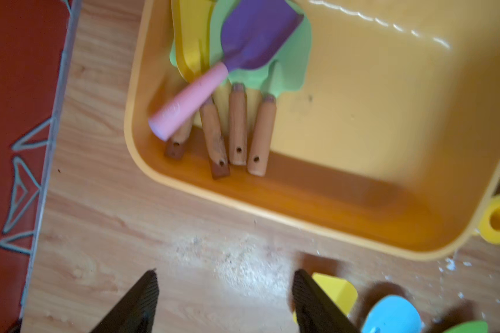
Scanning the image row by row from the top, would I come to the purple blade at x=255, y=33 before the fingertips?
Yes.
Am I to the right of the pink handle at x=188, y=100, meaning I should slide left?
Yes
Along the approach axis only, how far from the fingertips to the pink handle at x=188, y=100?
Still 14.6 centimetres.
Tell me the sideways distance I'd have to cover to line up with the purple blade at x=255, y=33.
From here, 3.6 centimetres to the right.
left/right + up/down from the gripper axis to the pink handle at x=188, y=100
Go 3.6 centimetres to the left and 5.6 centimetres up.
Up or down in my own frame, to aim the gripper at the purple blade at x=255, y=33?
Shift up.
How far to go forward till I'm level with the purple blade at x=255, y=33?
19.8 centimetres along the approach axis.
